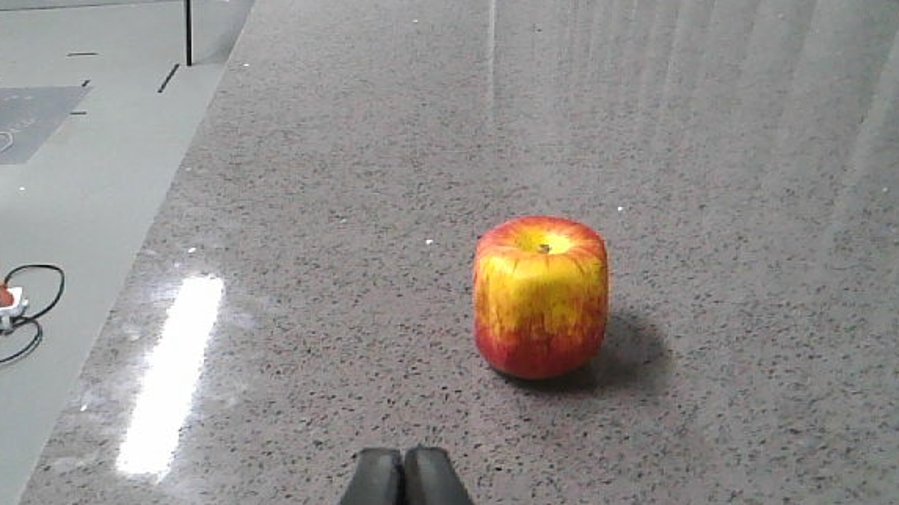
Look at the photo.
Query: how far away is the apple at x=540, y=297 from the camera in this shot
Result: 34 cm
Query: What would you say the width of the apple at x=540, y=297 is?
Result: 6 cm
